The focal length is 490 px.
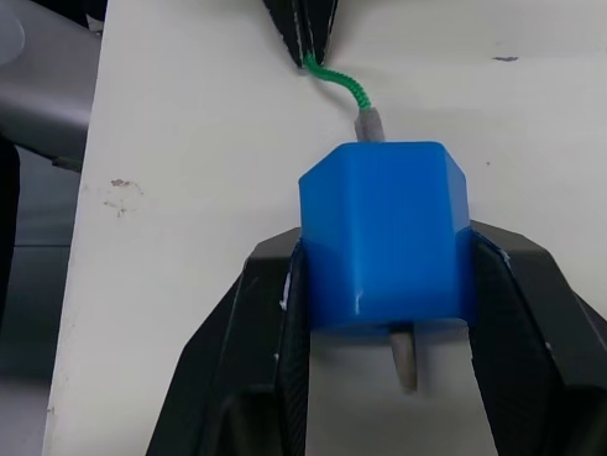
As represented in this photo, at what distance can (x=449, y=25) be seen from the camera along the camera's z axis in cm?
11.8

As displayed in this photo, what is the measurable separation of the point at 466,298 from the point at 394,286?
1.3cm

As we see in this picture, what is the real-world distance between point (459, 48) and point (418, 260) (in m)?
0.07

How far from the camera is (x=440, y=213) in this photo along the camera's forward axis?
3.09 inches

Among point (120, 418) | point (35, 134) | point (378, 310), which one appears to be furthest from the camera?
point (35, 134)

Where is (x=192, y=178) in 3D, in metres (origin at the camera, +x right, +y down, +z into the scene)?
(-0.025, -0.011, 0.111)

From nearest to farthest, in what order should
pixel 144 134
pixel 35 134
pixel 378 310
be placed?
pixel 378 310
pixel 144 134
pixel 35 134

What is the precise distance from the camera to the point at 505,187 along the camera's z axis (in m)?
0.10

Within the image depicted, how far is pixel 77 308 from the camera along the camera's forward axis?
0.336ft

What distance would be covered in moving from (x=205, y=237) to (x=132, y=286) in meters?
0.02

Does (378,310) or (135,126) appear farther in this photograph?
(135,126)

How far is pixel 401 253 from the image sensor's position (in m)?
0.08

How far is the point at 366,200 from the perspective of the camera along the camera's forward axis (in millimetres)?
78

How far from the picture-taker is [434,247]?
0.08 metres

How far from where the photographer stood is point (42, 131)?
0.31 m

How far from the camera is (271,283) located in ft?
0.24

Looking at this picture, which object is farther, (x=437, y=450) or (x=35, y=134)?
(x=35, y=134)

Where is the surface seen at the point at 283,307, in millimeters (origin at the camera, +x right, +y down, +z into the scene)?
(-3, 11, 70)

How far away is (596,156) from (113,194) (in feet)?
0.36

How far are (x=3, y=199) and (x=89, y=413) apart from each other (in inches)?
12.74

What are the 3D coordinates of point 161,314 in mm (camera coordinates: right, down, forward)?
(-29, 17, 101)
